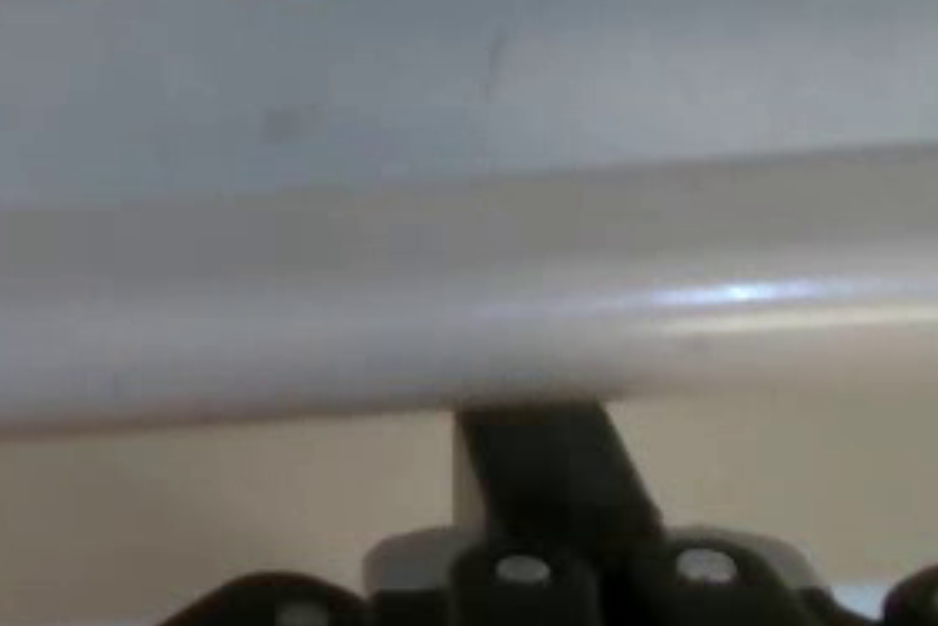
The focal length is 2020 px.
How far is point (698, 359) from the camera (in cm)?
17.3
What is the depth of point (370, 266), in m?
0.18
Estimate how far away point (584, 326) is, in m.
0.17
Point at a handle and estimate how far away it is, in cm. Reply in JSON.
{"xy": [102, 306], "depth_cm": 17.6}
